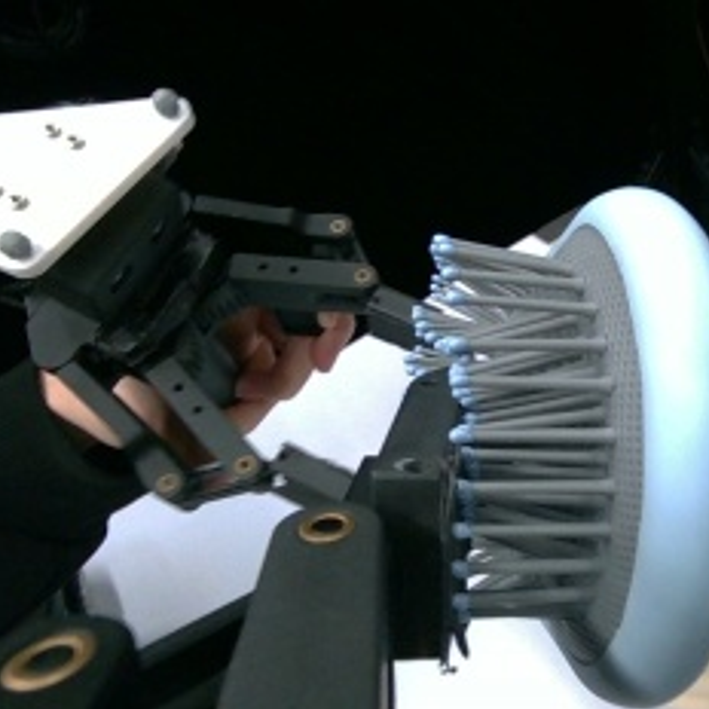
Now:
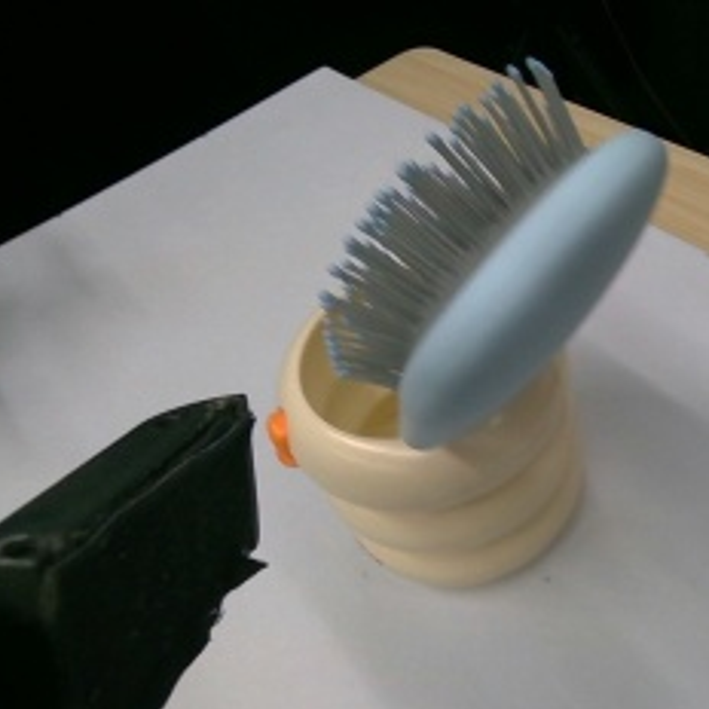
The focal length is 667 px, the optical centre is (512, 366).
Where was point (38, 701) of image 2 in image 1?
on the gripper
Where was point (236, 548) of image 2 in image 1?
on the gripper
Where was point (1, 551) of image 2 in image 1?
on the gripper
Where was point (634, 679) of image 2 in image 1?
out of view
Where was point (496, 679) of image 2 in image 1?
out of view
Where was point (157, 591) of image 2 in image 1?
on the gripper
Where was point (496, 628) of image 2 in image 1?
out of view
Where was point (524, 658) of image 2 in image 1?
out of view
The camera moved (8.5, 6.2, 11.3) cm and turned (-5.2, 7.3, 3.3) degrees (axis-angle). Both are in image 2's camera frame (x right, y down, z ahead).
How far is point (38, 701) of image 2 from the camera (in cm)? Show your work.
In image 1: it moves with the camera, so can't triangulate
Depth by eye ≈ 5.5 cm
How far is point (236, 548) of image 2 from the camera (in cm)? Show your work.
In image 1: it moves with the camera, so can't triangulate
Depth by eye ≈ 8.0 cm
